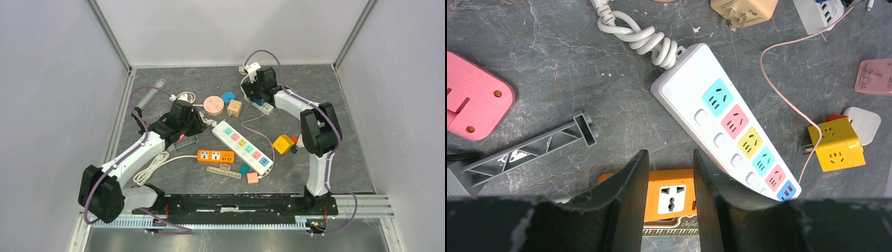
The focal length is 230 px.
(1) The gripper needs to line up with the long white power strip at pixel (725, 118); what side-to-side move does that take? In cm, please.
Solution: Right: 7 cm
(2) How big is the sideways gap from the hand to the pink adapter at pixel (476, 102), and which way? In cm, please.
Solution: Left: 16 cm
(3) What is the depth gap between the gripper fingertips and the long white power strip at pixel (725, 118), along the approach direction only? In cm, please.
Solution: 10 cm
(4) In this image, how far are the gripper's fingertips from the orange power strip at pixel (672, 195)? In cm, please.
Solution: 13 cm
